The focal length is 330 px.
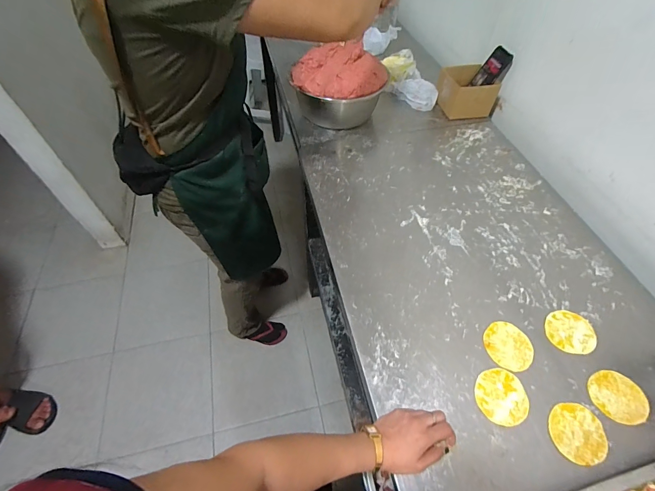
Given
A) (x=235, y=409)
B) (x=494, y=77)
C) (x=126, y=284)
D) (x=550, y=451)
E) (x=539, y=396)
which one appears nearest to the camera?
(x=550, y=451)

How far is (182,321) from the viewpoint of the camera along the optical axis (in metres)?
1.46

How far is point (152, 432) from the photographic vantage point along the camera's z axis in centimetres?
119.3

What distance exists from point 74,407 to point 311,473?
134.1 cm

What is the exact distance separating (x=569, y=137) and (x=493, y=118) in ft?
0.93

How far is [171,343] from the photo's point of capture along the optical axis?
1.41 meters

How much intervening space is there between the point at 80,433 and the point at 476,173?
1571 millimetres

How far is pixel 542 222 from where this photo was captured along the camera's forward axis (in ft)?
2.52

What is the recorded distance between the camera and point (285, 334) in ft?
4.67

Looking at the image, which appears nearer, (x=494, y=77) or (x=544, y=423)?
(x=544, y=423)

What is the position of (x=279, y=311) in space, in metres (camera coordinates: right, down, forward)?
(-0.215, 0.299, 1.483)

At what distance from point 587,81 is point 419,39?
2.558 ft

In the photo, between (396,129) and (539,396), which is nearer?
(539,396)

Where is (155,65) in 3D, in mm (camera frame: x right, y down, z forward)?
(-281, -293, 538)

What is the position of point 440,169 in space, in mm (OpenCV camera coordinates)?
(301, -200, 873)

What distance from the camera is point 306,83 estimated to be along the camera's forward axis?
2.807 feet

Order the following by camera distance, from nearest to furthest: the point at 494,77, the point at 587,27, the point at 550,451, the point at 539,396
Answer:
the point at 550,451, the point at 539,396, the point at 587,27, the point at 494,77

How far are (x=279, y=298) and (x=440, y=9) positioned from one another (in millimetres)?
1303

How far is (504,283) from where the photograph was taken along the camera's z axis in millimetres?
668

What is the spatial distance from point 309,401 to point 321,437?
923mm

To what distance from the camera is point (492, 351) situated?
58.4 cm

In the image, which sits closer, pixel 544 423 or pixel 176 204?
pixel 544 423

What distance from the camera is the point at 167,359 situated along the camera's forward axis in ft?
4.52
